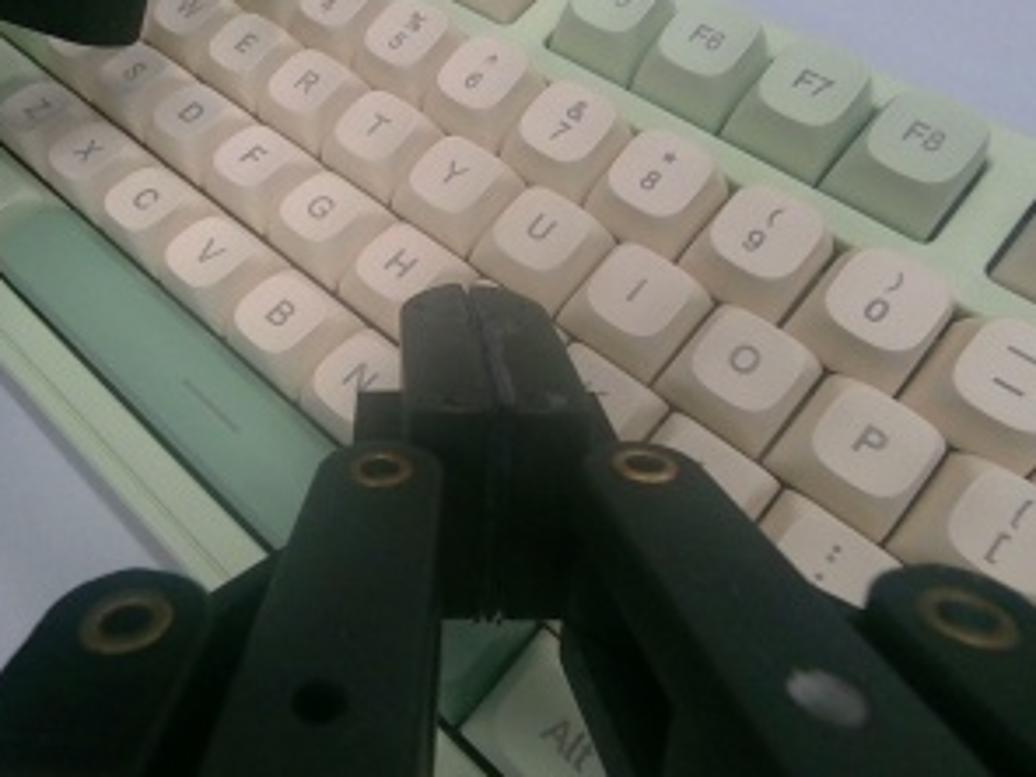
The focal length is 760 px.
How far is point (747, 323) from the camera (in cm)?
11.2
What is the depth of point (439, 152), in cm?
13.3
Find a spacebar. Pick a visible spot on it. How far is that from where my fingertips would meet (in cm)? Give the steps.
Where the fingertips would meet: pixel (472, 401), depth: about 11.2 cm
Spacebar: pixel (239, 435), depth: about 11.6 cm
Ahead = object depth - fingertip depth = 11.6 - 11.2 = 0.4 cm
Right of the fingertips: about -3.5 cm
Down from the fingertips: about 0.6 cm
Total distance = sqrt(ahead^2 + right^2 + down^2) = sqrt(0.4^2 + (-3.5)^2 + 0.6^2) = 3.6 cm
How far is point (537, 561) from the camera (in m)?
0.079
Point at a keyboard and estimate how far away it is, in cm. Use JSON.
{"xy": [838, 278], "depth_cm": 10.9}
